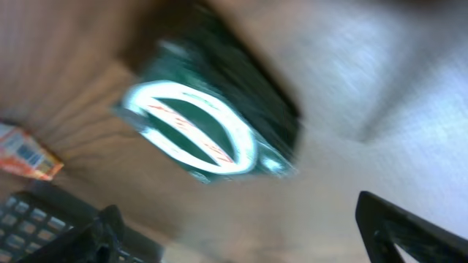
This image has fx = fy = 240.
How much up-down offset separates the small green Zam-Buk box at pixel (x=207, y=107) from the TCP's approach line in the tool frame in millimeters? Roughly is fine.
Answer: 44 up
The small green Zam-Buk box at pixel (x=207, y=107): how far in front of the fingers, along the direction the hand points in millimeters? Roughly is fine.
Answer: 8
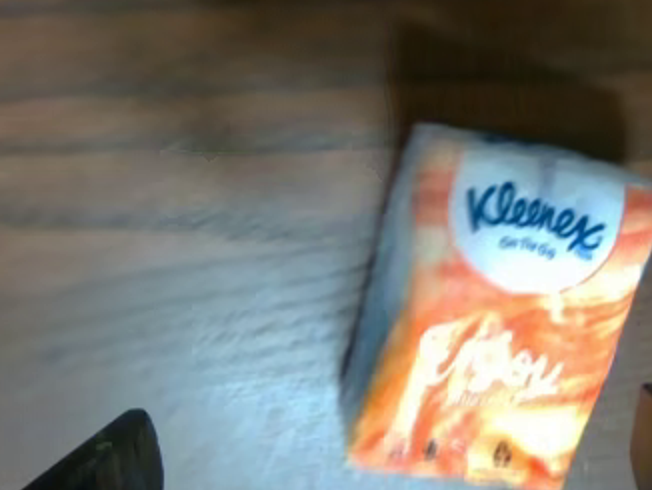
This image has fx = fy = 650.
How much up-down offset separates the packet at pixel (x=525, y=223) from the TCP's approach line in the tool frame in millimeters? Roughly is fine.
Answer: 20 up
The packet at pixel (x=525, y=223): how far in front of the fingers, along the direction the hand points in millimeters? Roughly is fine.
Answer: 40
